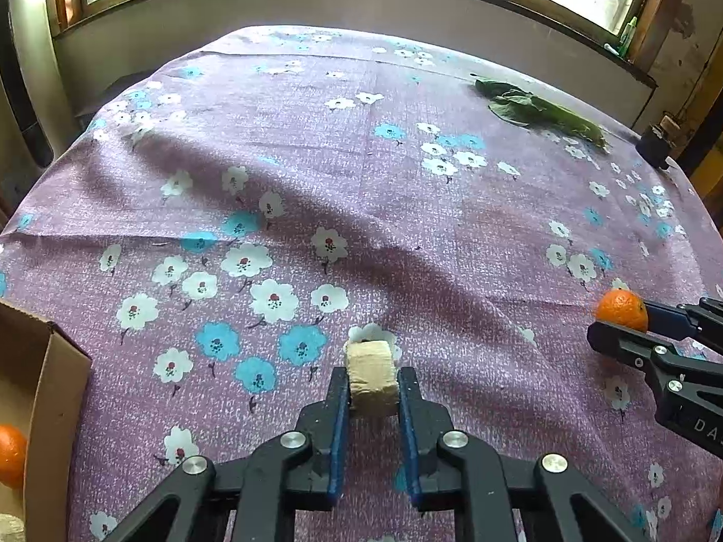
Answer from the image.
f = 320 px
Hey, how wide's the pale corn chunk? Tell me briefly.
Something like 17 millimeters.
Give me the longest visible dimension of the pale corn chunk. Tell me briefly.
I'd put the pale corn chunk at 28 millimeters.
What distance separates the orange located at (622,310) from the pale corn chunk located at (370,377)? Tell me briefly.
Best guess: 142 millimeters.
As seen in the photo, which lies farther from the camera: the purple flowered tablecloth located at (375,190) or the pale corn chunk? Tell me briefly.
The purple flowered tablecloth, I'd say.
